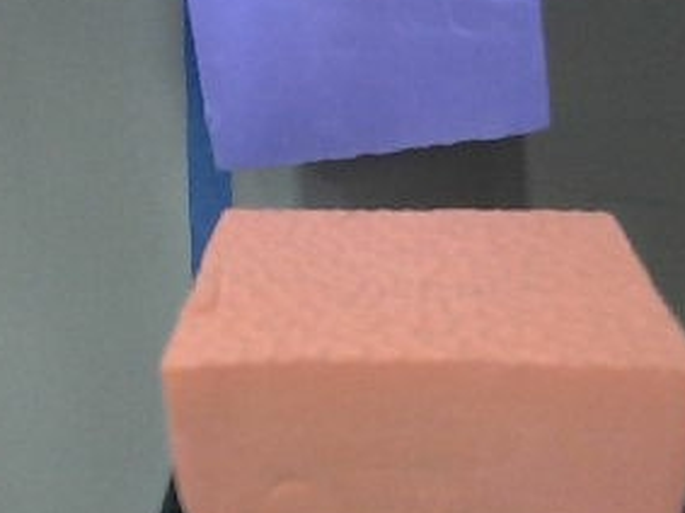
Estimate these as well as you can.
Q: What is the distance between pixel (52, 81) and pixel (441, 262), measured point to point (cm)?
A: 14
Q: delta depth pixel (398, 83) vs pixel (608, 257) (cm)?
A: 4
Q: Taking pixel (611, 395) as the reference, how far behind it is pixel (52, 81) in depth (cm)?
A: 13
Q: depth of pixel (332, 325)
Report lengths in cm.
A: 12
